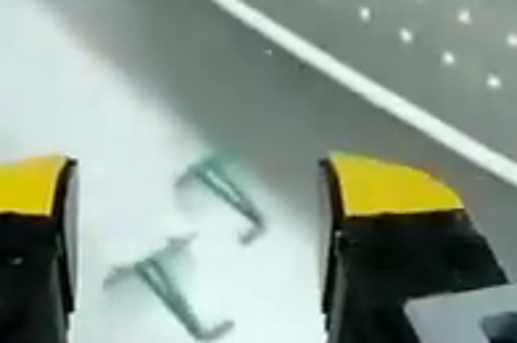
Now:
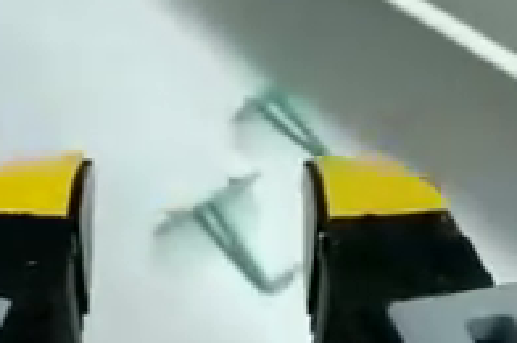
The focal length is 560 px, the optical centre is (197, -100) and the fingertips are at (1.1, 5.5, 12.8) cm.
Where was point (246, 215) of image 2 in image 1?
[184, 270]
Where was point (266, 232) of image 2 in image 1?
[202, 286]
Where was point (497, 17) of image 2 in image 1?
[426, 90]
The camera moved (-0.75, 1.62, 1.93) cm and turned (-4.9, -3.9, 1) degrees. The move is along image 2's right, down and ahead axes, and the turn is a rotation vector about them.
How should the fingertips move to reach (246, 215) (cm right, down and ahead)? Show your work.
In image 1: (184, 270)
Lens distortion: too large to triangulate
Estimated depth ≈ 18.4 cm
Right of the camera ≈ 1.8 cm
Down from the camera ≈ 11.7 cm
From the fingertips = (right, down, depth) - fingertips = (1.8, 11.7, 18.4) - (1.1, 5.5, 12.8) = (0.7, 6.2, 5.6) cm
Between the fingers? no
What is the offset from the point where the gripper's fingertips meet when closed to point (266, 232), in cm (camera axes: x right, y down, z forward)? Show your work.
In image 1: (202, 286)
Lens distortion: too large to triangulate
Estimated depth ≈ 17.8 cm
Right of the camera ≈ 2.5 cm
Down from the camera ≈ 12.2 cm
From the fingertips = (right, down, depth) - fingertips = (2.5, 12.2, 17.8) - (1.1, 5.5, 12.8) = (1.4, 6.7, 5.0) cm
Between the fingers? no
